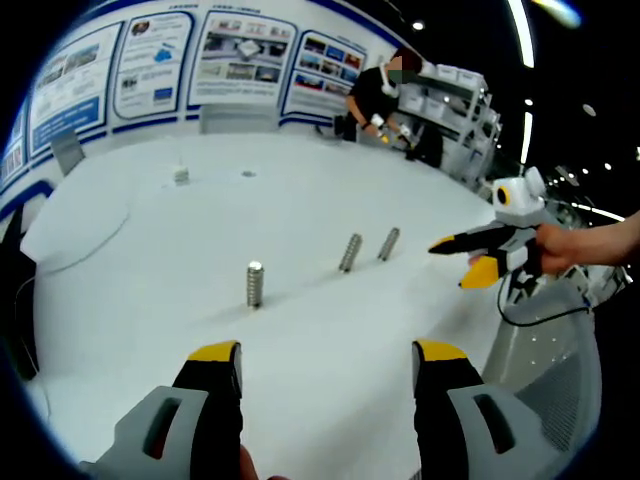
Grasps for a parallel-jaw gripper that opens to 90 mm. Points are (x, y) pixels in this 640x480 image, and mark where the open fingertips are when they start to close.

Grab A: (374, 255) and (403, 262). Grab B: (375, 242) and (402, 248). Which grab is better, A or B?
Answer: B

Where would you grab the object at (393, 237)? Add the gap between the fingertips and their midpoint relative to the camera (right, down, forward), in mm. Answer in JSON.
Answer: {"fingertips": [[378, 243], [398, 246]], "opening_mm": 37, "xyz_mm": [100, 1, 316]}

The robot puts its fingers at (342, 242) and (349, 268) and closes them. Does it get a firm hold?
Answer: Yes

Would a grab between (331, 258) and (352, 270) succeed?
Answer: No

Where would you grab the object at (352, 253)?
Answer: [[328, 254], [370, 255]]

